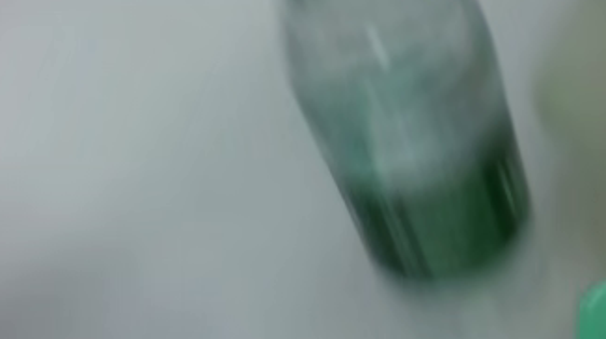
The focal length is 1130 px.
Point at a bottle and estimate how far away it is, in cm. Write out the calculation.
Position in the image: (399, 112)
Edge pixels: (289, 76), (479, 10)
Size in pixels = √((479 - 289)² + (76 - 10)²) = 201 px
Physical size ≈ 5.6 cm
Distance = focal length × physical size / size in pixels = 1130 × 5.6 / 201 = 31.5 cm
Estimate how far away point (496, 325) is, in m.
0.38
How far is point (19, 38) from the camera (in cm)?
54.7
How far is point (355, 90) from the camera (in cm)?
30.6
